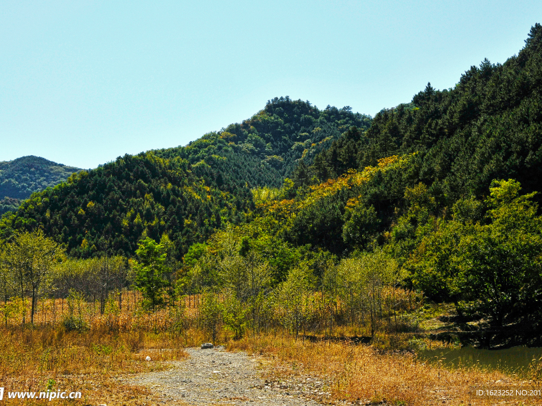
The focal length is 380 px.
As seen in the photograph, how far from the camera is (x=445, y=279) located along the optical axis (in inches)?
1982

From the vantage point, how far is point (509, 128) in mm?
72806

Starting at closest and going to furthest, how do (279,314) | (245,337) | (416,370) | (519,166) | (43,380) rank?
(43,380) → (416,370) → (245,337) → (279,314) → (519,166)

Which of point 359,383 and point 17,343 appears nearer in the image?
point 359,383

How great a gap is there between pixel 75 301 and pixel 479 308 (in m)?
71.8

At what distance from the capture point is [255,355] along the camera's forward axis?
1300 inches

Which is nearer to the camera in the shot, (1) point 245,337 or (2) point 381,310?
(1) point 245,337

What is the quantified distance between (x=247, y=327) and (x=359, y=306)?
19314 millimetres

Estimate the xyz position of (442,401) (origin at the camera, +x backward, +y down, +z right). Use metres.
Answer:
(-17.41, 9.32, 8.03)

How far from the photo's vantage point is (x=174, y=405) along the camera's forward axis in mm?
15822

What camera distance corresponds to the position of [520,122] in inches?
2852

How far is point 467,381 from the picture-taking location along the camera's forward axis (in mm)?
22354

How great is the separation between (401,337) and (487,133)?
5095 centimetres

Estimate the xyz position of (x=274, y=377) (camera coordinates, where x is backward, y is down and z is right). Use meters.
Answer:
(-22.75, 10.57, 0.22)

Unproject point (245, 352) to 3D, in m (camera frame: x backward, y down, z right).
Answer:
(-35.58, 14.11, -2.35)

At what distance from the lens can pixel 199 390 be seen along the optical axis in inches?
777

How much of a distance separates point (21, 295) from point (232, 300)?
95.7 feet

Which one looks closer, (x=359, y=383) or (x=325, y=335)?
(x=359, y=383)

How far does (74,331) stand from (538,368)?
38.2 metres

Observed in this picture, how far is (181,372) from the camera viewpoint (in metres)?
25.3

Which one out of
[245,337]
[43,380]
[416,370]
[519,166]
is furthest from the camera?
[519,166]

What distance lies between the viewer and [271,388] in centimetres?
2030

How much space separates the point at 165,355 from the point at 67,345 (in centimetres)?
764
